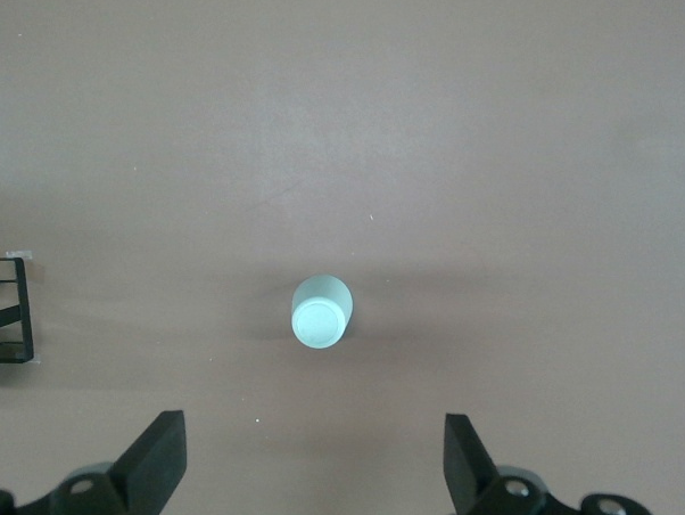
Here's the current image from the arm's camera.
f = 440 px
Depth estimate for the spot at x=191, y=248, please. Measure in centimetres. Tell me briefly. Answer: That's 53.7cm.
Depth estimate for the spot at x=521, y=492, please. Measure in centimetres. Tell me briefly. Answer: That's 10.1cm.
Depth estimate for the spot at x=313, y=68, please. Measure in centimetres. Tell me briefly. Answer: That's 50.8cm.
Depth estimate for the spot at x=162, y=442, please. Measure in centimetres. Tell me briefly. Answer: That's 13.0cm.
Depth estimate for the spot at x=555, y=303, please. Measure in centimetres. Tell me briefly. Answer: That's 54.2cm.
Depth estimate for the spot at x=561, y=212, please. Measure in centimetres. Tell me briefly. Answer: That's 52.6cm.
